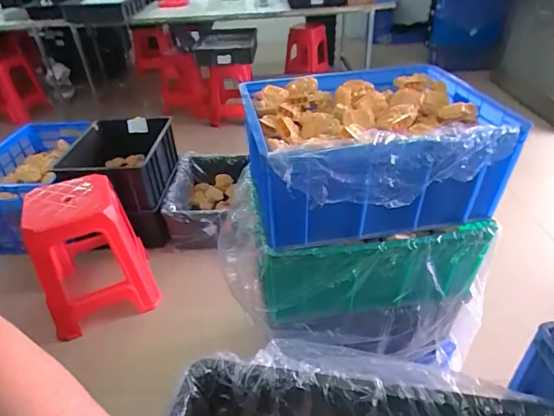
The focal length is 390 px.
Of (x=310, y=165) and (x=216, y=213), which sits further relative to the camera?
(x=216, y=213)

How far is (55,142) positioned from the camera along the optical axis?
1.847 metres

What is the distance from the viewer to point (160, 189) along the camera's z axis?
165.4cm

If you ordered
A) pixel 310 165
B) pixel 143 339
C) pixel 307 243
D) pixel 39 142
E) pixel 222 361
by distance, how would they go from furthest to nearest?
1. pixel 39 142
2. pixel 143 339
3. pixel 307 243
4. pixel 310 165
5. pixel 222 361

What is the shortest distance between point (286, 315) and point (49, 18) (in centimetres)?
211.5

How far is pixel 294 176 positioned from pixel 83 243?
3.787 feet

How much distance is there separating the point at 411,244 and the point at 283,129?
35.2cm

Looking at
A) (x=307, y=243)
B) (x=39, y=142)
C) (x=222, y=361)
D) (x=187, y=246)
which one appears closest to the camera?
(x=222, y=361)

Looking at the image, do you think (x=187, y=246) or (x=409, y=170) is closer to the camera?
(x=409, y=170)

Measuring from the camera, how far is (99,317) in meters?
1.418

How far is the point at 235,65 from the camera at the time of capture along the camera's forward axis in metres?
2.070

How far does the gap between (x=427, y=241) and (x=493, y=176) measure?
0.596ft

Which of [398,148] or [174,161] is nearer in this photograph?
[398,148]

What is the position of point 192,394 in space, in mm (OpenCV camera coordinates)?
(-120, 263, 548)

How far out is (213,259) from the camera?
1622 mm

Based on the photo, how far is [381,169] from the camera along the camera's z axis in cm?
68.9

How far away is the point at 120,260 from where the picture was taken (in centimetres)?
131.1

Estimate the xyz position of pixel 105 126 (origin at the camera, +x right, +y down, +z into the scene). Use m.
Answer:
(-0.772, -0.368, 1.746)

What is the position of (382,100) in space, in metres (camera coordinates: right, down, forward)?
(0.234, -0.238, 0.859)

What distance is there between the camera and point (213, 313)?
1441 mm

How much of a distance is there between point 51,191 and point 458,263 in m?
1.313

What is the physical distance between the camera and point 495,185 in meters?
0.798

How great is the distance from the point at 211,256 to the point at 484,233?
1.094 meters
